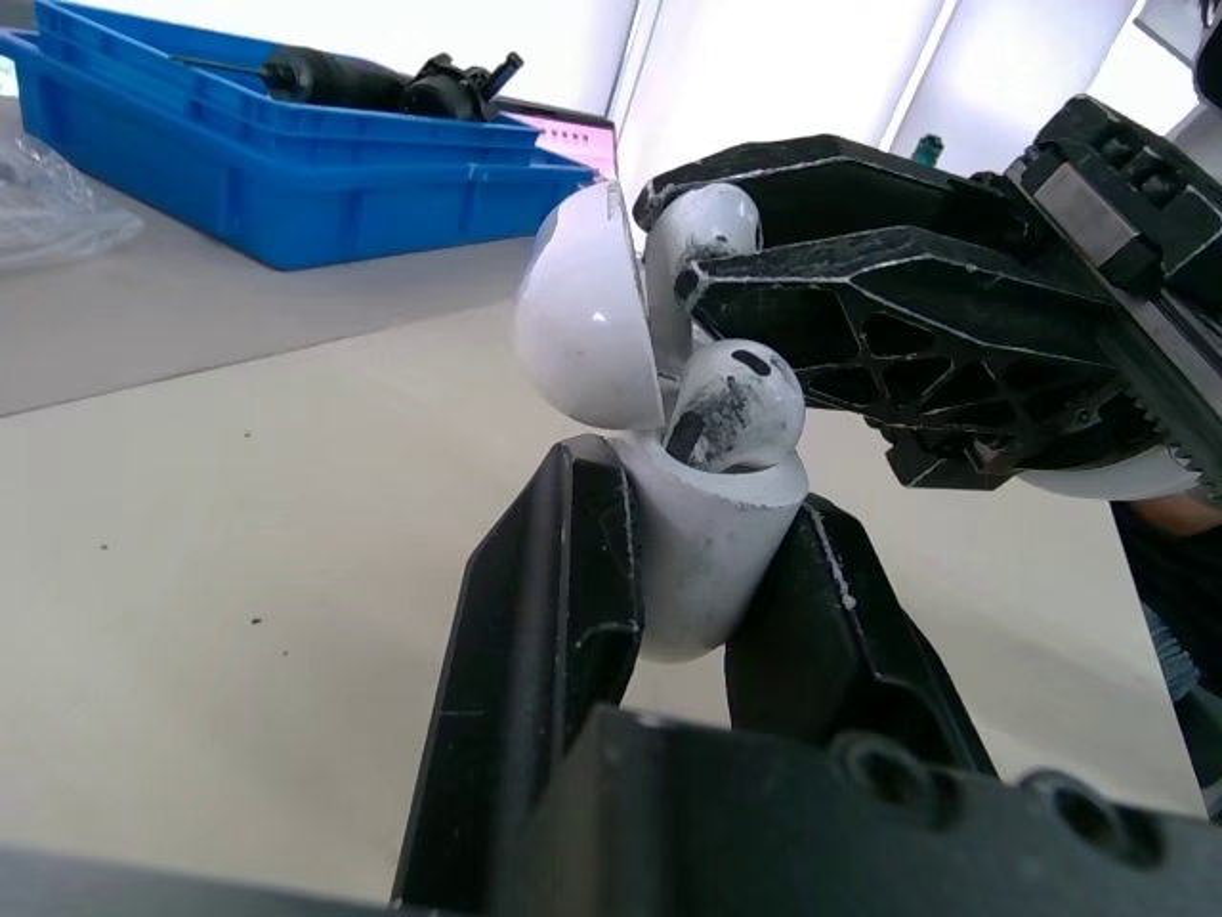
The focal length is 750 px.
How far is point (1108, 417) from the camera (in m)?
0.11
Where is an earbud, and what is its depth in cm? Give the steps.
Position in the image: (739, 409)
Opposite edges: (679, 391), (801, 427)
Apparent size = sqrt((801 - 679)**2 + (427 - 391)**2) = 127 px
Actual size ~ 1.3 cm
Distance = focal length * actual size / apparent size = 750 * 1.3 / 127 = 7.7 cm
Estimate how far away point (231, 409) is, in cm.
26.7
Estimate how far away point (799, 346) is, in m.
0.09
